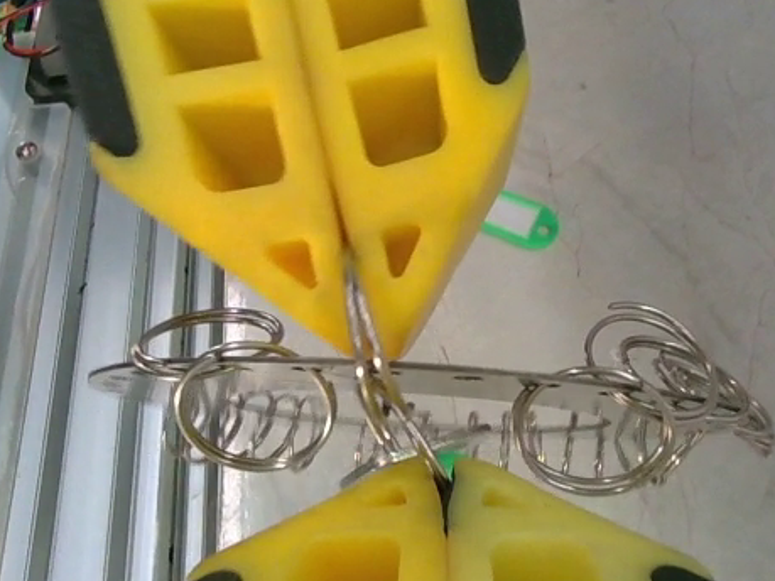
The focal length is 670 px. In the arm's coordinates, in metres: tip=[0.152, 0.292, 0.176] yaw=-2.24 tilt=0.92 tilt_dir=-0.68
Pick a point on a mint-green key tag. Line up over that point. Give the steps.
Mint-green key tag: pixel (517, 218)
Going straight down, the gripper lands at: (437, 549)
Offset right in the picture ≈ 0.036 m
Offset up in the picture ≈ 0.135 m
Picture right, in the arm's axes = (cos(yaw), sin(yaw)) = (cos(-2.24), sin(-2.24)) = (-0.620, -0.784)
Picture up, in the arm's axes = (-sin(yaw), cos(yaw)) = (0.784, -0.620)
Move = offset right * picture right + offset up * picture up = 0.036 * (-0.620, -0.784) + 0.135 * (0.784, -0.620) = (0.084, -0.112) m
Target = tip + move = (0.152, 0.292) + (0.084, -0.112) = (0.236, 0.180) m
Length of the move = sqrt(0.084^2 + (-0.112)^2) = 0.140 m
Lined up to begin with (within 0.02 m)? 0.140 >= 0.02, so no
